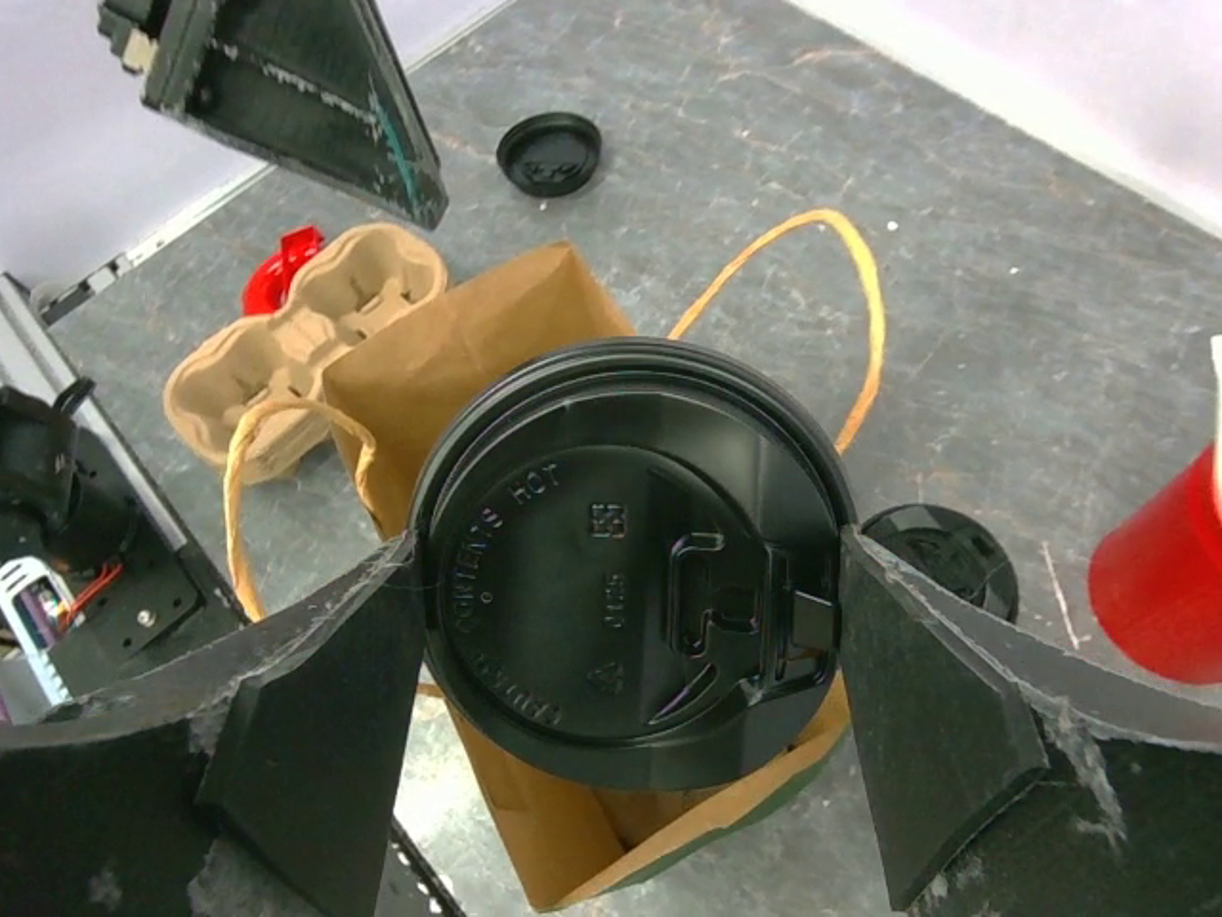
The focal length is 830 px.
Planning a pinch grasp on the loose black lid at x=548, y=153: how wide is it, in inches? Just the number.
3.5

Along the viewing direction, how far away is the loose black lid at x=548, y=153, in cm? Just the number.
72.2

